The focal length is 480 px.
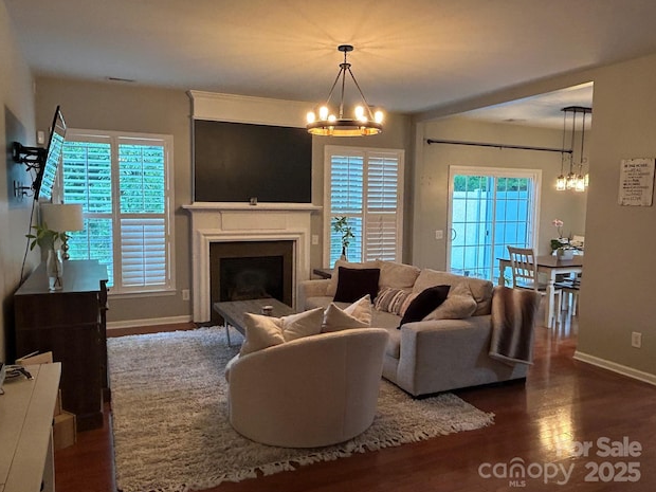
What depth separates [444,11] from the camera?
3.13 m

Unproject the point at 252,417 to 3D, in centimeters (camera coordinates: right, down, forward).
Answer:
(-45, 101, 287)

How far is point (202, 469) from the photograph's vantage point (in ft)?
8.59

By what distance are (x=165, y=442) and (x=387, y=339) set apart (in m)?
1.47

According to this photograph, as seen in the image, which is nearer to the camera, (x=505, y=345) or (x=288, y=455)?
(x=288, y=455)

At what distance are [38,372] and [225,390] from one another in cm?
173

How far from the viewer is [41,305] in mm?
2920

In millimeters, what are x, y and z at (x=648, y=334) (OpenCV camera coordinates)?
(2700, 750, 4097)

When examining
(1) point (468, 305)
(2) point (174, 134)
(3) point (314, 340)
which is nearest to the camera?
(3) point (314, 340)

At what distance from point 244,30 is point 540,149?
6.11m

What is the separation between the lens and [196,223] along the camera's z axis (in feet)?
18.6

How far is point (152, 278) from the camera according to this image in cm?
563

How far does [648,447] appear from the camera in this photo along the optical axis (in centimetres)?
298

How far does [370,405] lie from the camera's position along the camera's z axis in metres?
3.02

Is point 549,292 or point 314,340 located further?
point 549,292

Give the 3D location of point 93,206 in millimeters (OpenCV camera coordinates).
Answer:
(-2551, -426, 5271)

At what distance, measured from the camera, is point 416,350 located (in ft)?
11.6

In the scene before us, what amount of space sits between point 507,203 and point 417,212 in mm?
1946

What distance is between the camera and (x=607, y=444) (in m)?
3.00

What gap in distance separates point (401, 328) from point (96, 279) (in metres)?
2.24

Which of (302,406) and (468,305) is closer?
(302,406)

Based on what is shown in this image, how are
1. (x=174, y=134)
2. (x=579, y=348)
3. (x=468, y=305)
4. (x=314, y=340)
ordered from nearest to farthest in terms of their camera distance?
(x=314, y=340) < (x=468, y=305) < (x=579, y=348) < (x=174, y=134)

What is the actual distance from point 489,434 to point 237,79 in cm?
399
